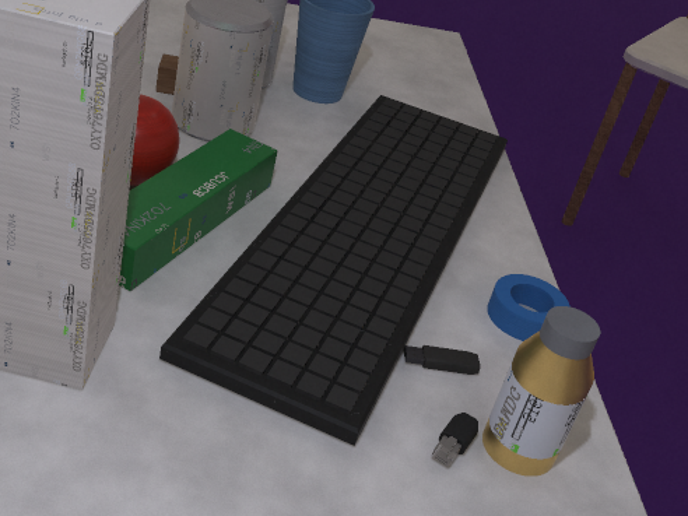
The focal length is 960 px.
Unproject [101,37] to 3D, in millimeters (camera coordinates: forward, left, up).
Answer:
(426, 111, 101)

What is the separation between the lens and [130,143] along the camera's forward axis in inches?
20.35

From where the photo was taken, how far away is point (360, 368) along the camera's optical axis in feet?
1.960

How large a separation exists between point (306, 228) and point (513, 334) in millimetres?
166

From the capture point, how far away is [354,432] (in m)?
0.560

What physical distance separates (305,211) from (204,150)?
92mm

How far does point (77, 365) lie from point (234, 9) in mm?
361

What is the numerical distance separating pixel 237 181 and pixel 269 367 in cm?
17.9

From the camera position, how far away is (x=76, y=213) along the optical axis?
483mm

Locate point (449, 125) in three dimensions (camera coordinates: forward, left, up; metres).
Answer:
(0.897, -0.099, 0.125)

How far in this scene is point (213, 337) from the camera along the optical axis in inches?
23.22

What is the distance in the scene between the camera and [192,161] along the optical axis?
0.713 metres

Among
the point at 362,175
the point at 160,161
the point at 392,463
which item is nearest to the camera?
the point at 392,463

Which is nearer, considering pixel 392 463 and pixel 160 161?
pixel 392 463

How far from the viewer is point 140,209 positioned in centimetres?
65.0

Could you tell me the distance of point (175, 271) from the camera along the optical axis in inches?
26.01
